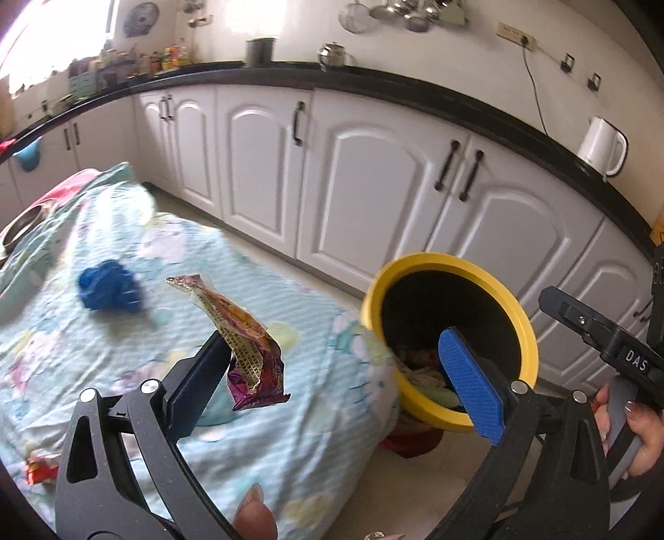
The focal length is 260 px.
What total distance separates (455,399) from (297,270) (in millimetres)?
752

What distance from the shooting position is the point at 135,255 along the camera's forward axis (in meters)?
0.227

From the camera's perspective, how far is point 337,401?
16.4 centimetres

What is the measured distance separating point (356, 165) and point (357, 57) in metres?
0.714

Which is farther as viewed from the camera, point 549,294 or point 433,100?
point 433,100

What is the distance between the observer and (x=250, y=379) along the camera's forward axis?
96 mm

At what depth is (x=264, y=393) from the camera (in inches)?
3.89

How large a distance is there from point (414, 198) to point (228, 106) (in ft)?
2.159

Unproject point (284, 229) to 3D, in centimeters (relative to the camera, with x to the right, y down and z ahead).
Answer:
(-16.2, -12.3, 87.1)

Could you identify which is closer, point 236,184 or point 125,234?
point 125,234

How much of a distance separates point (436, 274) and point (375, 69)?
983 mm

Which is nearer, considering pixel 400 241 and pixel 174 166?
pixel 400 241

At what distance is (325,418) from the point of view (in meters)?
0.152

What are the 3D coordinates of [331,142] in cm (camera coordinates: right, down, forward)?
(0.0, -31.1, 60.2)

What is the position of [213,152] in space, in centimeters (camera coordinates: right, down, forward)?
(-44.3, -42.4, 82.7)

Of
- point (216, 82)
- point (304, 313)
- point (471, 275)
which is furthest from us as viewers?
point (216, 82)

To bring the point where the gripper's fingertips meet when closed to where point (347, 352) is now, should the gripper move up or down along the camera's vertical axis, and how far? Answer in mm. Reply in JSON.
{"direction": "down", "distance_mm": 35}

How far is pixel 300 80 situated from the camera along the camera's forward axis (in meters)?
0.522

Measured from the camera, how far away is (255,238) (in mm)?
986

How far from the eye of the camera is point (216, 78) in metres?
0.608

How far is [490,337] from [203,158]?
1.084m

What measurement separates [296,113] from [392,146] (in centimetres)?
26.6

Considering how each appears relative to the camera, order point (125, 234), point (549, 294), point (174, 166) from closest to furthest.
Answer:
1. point (549, 294)
2. point (125, 234)
3. point (174, 166)

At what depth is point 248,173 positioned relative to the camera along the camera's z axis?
0.803 meters

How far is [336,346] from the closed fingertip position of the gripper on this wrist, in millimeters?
76

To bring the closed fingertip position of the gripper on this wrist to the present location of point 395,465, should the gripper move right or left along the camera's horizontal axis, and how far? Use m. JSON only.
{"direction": "right", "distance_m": 0.069}

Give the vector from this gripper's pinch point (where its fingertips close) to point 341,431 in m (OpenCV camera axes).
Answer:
(0.007, 0.078, 0.016)
